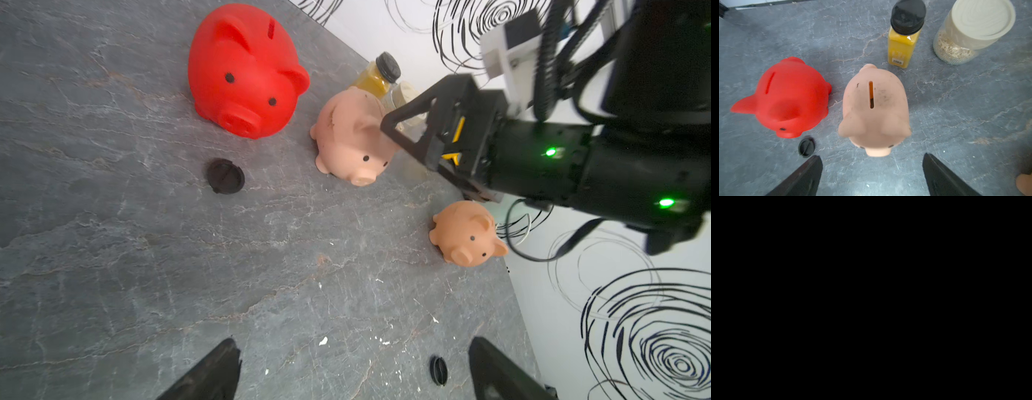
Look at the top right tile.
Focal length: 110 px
Operator: Would the yellow spice bottle @ 903,45 remain out ahead of the end effector after it moves 8 centimeters forward? Write 1 for yes and 0 for no.
Robot: 1
Operator: from the fingertips, is the lidded jar @ 973,33 under 10 centimeters away
Write 1 for yes and 0 for no.
Robot: 0
Operator: How much left-right adjustment before the fingers are lined up with the yellow spice bottle @ 903,45? A rough figure will do.
Robot: Right: 4 centimeters
